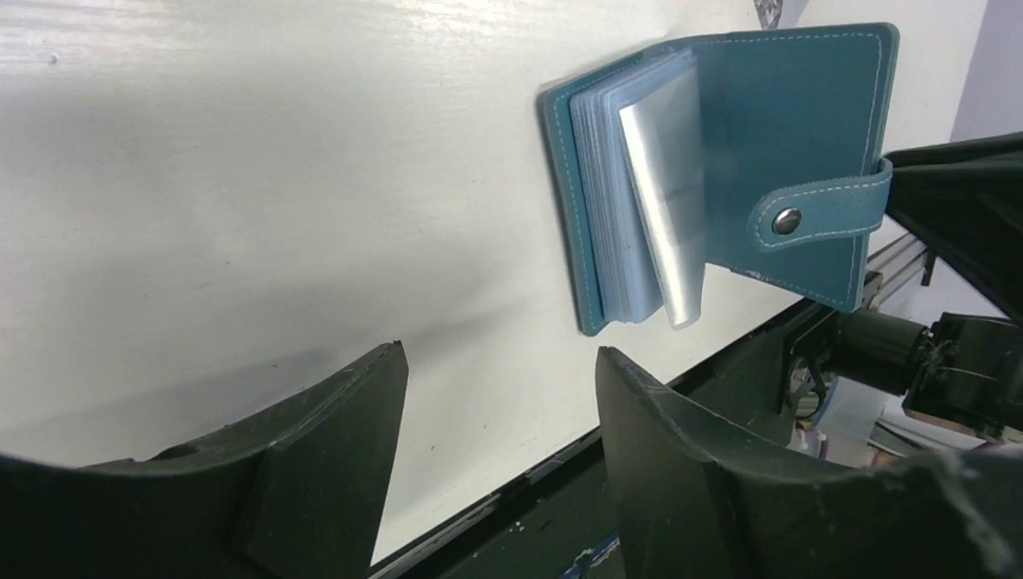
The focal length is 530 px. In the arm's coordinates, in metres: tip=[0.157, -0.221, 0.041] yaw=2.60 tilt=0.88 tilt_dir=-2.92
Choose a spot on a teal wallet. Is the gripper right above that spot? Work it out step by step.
Teal wallet: at (794, 89)
Where the gripper would land: (434, 317)
Offset right in the image ≈ 0.112 m
Offset up in the image ≈ 0.073 m
Image right, in the arm's axes = (cos(yaw), sin(yaw)) = (cos(2.60), sin(2.60)) = (-0.857, 0.516)
Image up, in the arm's axes = (-sin(yaw), cos(yaw)) = (-0.516, -0.857)
Move = offset right × image right + offset up × image up = 0.112 × (-0.857, 0.516) + 0.073 × (-0.516, -0.857) = (-0.134, -0.005) m
Target = tip + move = (0.157, -0.221) + (-0.134, -0.005) = (0.023, -0.226) m
Length of the move = √((-0.134)² + (-0.005)²) = 0.134 m
Lined up (within 0.02 m)? 0.134 ≥ 0.02, so no
